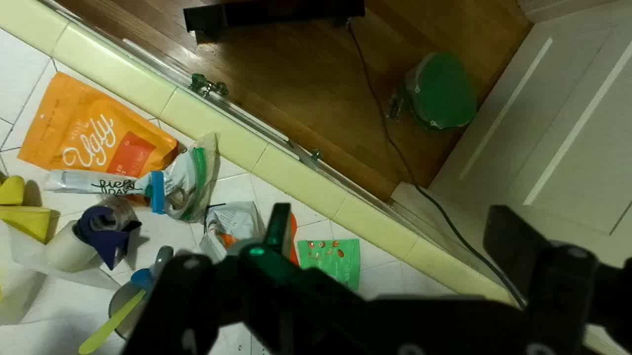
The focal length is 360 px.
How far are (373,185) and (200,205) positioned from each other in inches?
44.04

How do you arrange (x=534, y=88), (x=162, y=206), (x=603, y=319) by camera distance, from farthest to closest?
(x=534, y=88) → (x=162, y=206) → (x=603, y=319)

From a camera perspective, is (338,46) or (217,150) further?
(338,46)

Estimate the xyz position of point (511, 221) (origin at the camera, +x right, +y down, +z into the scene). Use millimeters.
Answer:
(75, 16, 140)

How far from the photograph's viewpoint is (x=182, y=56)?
1341mm

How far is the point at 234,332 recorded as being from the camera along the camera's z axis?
619mm

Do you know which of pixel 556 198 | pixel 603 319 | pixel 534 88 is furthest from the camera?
pixel 534 88

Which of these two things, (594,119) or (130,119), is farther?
(594,119)

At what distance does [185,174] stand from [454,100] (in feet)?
3.82

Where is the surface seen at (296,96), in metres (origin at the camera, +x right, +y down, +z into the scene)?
(-0.083, -0.330, 1.442)

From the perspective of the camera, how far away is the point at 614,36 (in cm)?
112.7

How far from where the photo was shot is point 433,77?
134.5 centimetres

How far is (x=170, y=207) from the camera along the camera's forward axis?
1.676ft

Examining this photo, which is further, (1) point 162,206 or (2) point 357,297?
(1) point 162,206

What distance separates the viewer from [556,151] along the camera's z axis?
1103 mm

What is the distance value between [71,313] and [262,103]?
39.75 inches

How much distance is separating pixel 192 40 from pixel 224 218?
1.06 meters

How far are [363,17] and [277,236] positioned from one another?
1.46 metres

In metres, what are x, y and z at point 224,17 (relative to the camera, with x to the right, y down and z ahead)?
(-0.312, -0.542, 1.213)

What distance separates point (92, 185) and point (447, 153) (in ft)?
4.79

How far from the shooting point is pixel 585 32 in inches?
49.52

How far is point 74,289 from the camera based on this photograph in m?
0.56

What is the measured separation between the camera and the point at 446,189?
1.52 m
